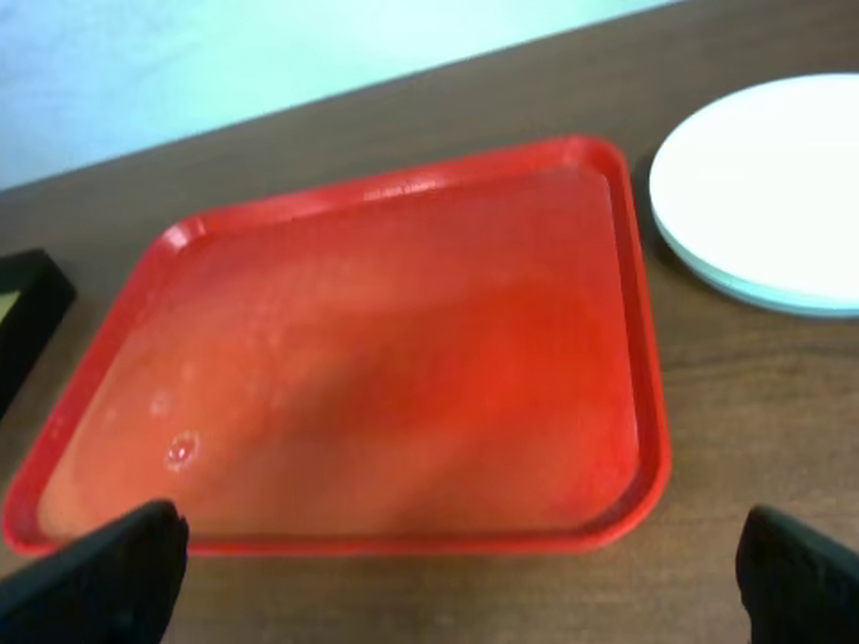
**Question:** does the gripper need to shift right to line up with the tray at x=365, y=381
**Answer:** nope

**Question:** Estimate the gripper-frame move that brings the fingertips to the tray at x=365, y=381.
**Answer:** left by 0.059 meters, down by 0.113 meters, forward by 0.239 meters

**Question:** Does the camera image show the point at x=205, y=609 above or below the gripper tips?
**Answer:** below

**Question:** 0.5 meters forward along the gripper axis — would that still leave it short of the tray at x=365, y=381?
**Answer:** nope

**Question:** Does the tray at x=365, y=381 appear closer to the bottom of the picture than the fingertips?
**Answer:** nope

